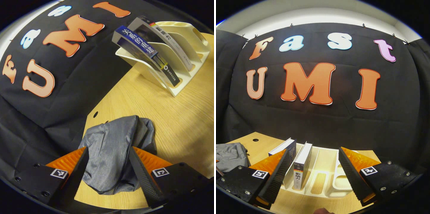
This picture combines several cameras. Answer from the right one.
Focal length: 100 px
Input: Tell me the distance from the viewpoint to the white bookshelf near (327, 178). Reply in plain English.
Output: Depth: 321 mm.
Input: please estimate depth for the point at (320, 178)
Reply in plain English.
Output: I'd say 323 mm.
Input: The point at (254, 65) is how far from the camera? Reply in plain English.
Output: The depth is 600 mm.
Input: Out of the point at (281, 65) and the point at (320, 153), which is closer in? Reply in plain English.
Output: The point at (320, 153) sits closer.
